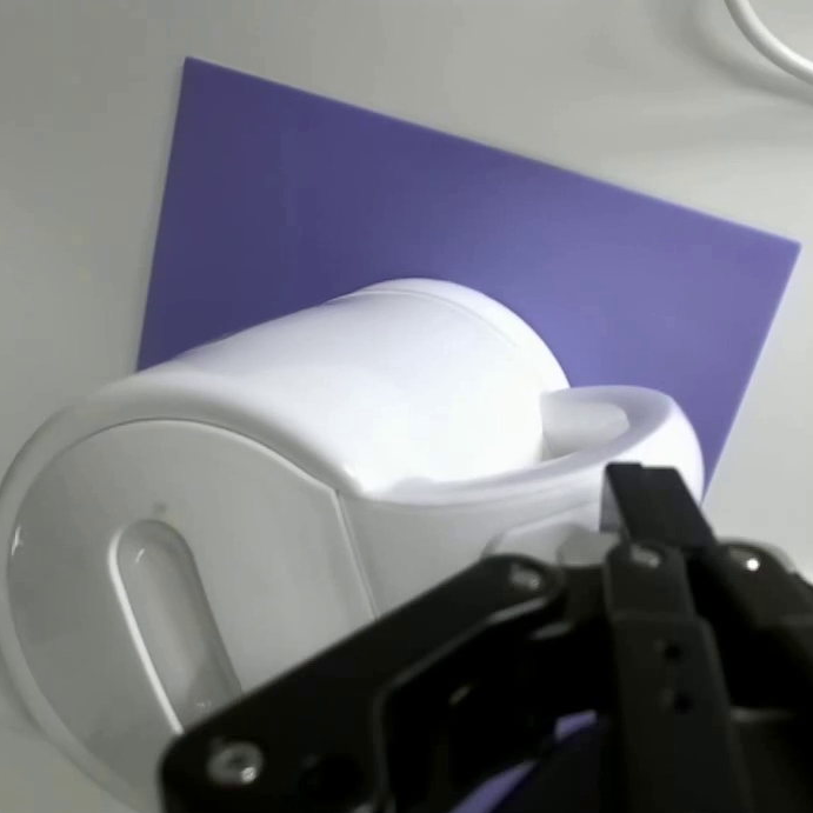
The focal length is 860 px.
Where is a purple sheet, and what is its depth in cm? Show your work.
Location: (326, 198)
Edge pixels: (163, 212), (771, 320)
Apparent span = √((771 − 163)² + (320 − 212)²) = 618 px
Physical span ≈ 26.2 cm
Distance from the camera = focal length × physical span / apparent span = 860 × 26.2 / 618 = 36.5 cm
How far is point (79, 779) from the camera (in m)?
0.484
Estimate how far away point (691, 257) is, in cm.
33.1
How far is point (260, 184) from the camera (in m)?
0.367
